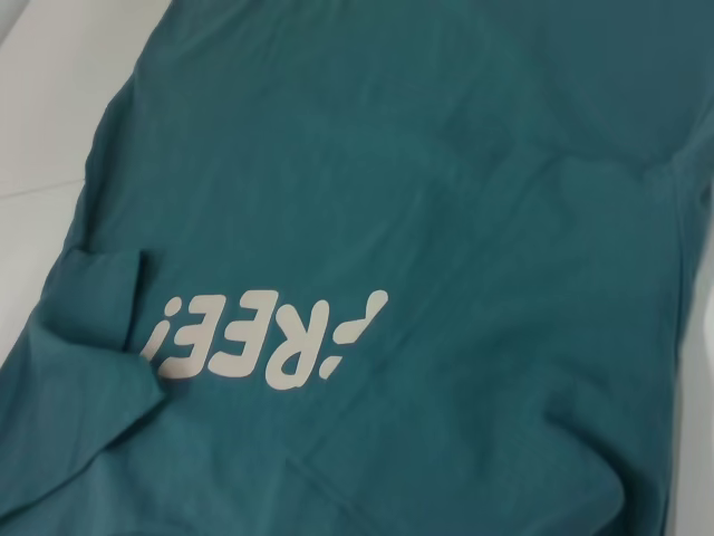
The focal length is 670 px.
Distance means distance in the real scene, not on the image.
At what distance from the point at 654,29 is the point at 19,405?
0.45m

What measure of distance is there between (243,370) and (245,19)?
1.160 ft

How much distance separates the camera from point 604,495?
23.3cm

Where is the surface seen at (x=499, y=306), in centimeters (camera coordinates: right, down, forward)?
(6.1, 1.6, 30.3)

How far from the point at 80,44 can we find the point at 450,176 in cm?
59.7

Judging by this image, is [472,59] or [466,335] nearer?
[466,335]

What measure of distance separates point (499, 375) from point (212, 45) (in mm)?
441

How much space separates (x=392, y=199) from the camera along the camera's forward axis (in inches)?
14.94

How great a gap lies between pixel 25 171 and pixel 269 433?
1.563ft

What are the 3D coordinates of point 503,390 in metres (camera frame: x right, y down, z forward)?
(0.057, 0.049, 0.278)

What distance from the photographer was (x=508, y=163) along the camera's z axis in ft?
1.14

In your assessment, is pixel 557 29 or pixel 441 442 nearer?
pixel 441 442

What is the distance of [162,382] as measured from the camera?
39.6 cm

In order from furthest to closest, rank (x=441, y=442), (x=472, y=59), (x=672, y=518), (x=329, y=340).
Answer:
(x=472, y=59), (x=329, y=340), (x=441, y=442), (x=672, y=518)

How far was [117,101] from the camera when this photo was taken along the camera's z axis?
0.61 meters

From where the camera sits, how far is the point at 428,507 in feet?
0.88

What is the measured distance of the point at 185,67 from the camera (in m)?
0.60

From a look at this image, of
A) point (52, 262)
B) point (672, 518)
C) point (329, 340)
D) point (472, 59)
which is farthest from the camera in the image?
point (52, 262)

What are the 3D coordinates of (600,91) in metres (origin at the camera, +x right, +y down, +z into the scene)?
(0.119, -0.090, 0.343)

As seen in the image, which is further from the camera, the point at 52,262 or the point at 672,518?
the point at 52,262

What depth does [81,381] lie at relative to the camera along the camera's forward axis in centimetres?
43.0

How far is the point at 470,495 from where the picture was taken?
261mm

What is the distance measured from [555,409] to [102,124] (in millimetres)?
480
